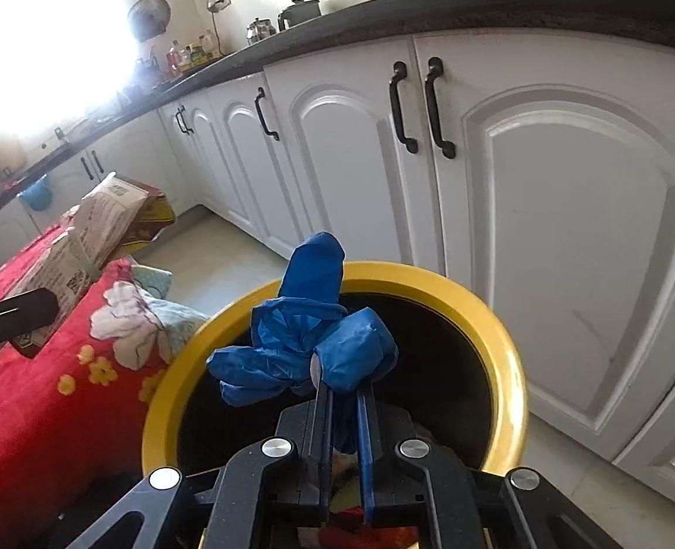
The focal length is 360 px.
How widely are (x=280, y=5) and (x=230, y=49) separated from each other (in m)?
0.62

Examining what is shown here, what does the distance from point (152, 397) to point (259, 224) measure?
3.169 feet

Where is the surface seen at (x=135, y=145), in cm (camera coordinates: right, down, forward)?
(-100.5, -65.3, 150.5)

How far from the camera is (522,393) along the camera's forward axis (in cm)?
17.5

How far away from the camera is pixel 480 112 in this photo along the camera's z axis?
0.34 meters

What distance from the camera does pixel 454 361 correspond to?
26.9 centimetres

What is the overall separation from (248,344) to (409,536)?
243 millimetres

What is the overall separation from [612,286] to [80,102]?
8.244 feet

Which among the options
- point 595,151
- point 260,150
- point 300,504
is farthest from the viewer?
point 260,150

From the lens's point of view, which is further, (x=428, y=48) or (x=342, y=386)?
(x=428, y=48)

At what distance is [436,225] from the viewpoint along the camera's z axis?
0.51 meters

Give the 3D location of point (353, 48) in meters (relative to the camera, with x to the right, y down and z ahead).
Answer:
(0.020, -0.316, 0.428)

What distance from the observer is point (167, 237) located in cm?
176.7

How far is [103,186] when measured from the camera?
0.16 m

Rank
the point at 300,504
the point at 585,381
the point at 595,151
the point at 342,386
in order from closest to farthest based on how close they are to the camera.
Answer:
the point at 300,504, the point at 342,386, the point at 595,151, the point at 585,381

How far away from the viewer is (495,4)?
235 millimetres

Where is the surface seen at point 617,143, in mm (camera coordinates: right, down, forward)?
(251, -122, 234)

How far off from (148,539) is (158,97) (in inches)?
67.05

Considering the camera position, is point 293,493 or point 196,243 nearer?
point 293,493

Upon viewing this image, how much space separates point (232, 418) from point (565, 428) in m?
0.54

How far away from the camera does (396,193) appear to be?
546mm

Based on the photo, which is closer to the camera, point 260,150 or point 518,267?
point 518,267

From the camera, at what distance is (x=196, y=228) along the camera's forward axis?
5.770 feet
